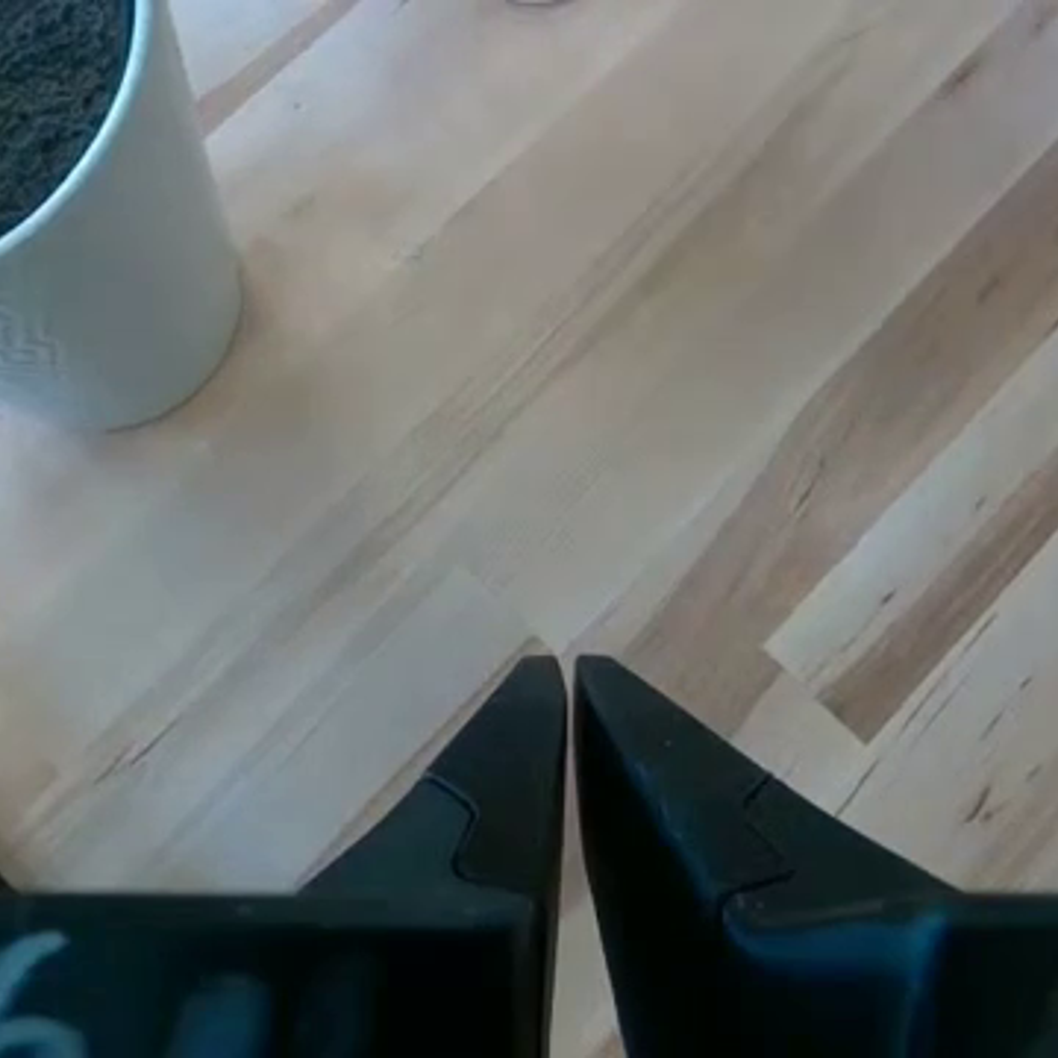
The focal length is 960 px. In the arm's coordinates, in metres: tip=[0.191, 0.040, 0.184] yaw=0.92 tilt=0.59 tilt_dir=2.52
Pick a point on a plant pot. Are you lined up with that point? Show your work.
Plant pot: at (74, 324)
Where the gripper would land: (537, 744)
Gap right in the image ≈ -0.114 m
Gap up in the image ≈ 0.098 m
Image right, in the arm's axes = (cos(yaw), sin(yaw)) = (cos(0.92), sin(0.92)) = (0.606, 0.796)
Image up, in the arm's axes = (-sin(yaw), cos(yaw)) = (-0.796, 0.606)
Move = gap right × image right + gap up × image up = -0.114 × (0.606, 0.796) + 0.098 × (-0.796, 0.606) = (-0.147, -0.031) m
Target = tip + move = (0.191, 0.040) + (-0.147, -0.031) = (0.044, 0.009) m
Length of the move = √((-0.147)² + (-0.031)²) = 0.150 m
Lined up (within 0.02 m)? 0.150 ≥ 0.02, so no
